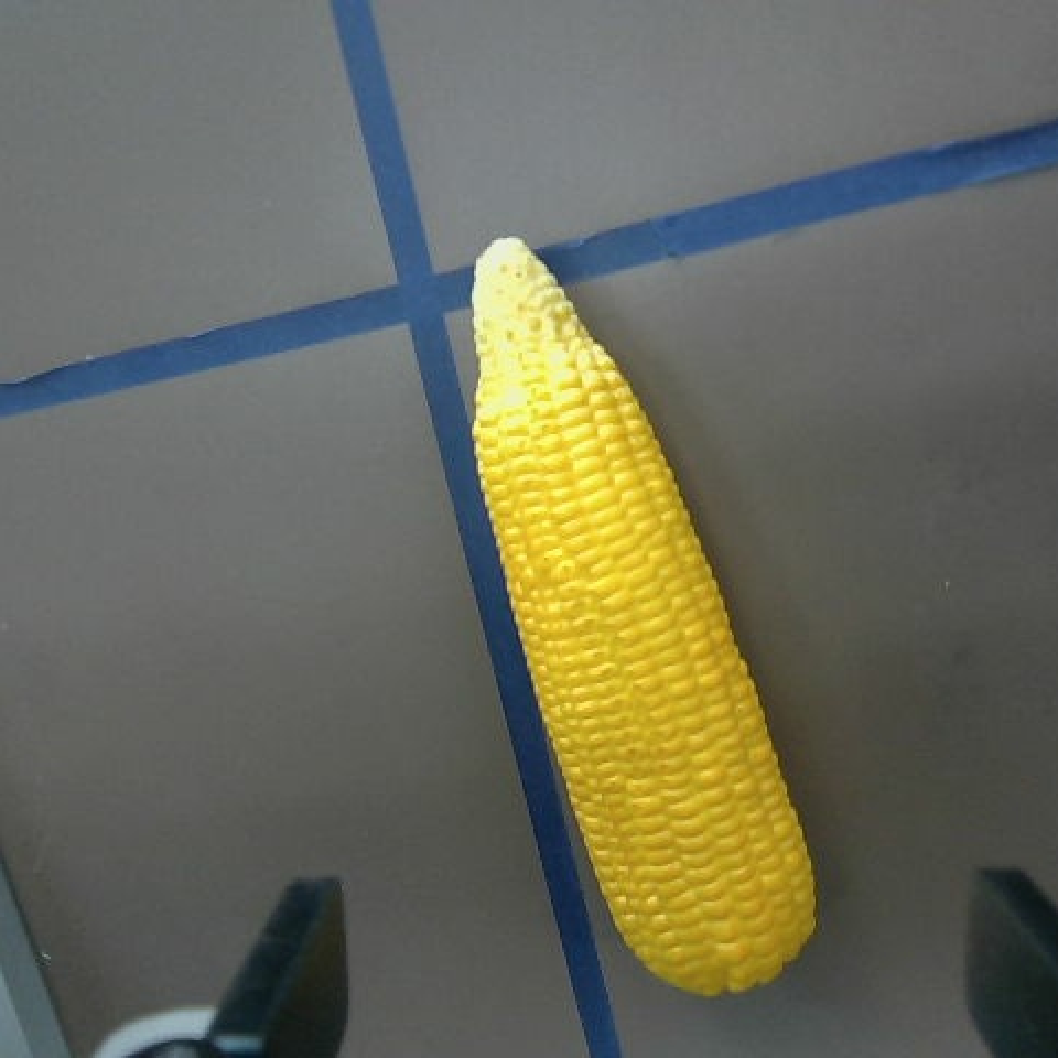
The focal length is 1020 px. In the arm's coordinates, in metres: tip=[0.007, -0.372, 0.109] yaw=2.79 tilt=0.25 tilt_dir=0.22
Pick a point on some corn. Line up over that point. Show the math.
Corn: at (691, 832)
Where the gripper would land: (689, 719)
Gap right in the picture ≈ 0.001 m
Gap up in the picture ≈ -0.026 m
Picture right, in the arm's axes = (cos(yaw), sin(yaw)) = (cos(2.79), sin(2.79)) = (-0.939, 0.344)
Picture up, in the arm's axes = (-sin(yaw), cos(yaw)) = (-0.344, -0.939)
Move = gap right × picture right + gap up × picture up = 0.001 × (-0.939, 0.344) + (-0.026) × (-0.344, -0.939) = (0.008, 0.025) m
New position = tip + move = (0.007, -0.372) + (0.008, 0.025) = (0.015, -0.347) m
Distance to move = √(0.008² + 0.025²) = 0.026 m
Lined up to begin with (within 0.02 m)? 0.026 ≥ 0.02, so no
